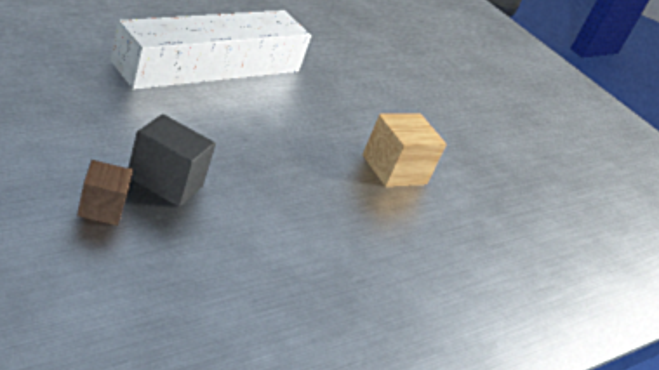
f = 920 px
[request] Need depth of the cube @ column 103, row 191 from the camera. Give it in centimetres.
[reply] I'd estimate 62.5 cm.
[request] What distance separates the spot at pixel column 209, row 118 from the camera, in centimetres?
[reply] Its depth is about 78.7 cm.
[request] What is the distance between the camera and the block @ column 171, row 158, in centimetres?
[reply] 66.2 cm.
[request] 30 cm: is the spot at pixel column 143, row 238 farther than that from the camera?
[reply] yep
